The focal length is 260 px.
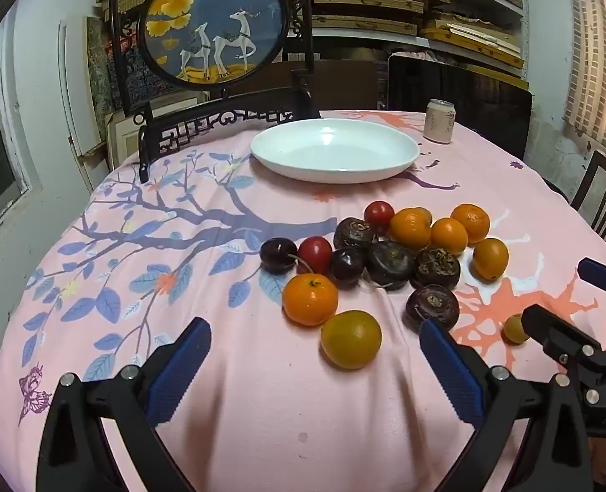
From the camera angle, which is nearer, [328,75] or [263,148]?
[263,148]

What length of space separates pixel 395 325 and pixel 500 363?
91 mm

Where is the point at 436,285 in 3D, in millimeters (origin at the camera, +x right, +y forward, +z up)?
(98, 171, -29)

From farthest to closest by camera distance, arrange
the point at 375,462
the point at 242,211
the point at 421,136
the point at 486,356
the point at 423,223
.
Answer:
the point at 421,136 > the point at 242,211 > the point at 423,223 > the point at 486,356 > the point at 375,462

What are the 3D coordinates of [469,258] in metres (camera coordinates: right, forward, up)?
(0.160, 0.211, -0.012)

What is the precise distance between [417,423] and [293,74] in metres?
0.596

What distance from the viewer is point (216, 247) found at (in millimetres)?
229

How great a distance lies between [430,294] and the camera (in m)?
0.166

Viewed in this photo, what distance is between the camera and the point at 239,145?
442 mm

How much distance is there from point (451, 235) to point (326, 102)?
111.4 cm

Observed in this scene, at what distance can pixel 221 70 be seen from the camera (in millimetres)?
397

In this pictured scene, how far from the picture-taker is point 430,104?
1.403ft

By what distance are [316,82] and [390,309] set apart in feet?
3.855

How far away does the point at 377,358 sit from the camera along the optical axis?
0.150m

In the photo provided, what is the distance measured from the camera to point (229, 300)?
0.626ft

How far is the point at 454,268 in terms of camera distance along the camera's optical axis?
178 mm

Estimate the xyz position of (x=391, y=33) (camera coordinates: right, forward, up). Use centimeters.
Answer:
(41.8, 87.6, 104.1)

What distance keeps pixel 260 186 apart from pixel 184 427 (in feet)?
0.897

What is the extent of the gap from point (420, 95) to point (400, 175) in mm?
983

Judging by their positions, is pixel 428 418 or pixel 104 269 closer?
pixel 428 418

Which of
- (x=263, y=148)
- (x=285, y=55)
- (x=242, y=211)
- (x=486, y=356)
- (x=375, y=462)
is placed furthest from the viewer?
(x=285, y=55)

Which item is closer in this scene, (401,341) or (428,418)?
(428,418)

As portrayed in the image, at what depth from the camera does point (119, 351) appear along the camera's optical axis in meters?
0.153
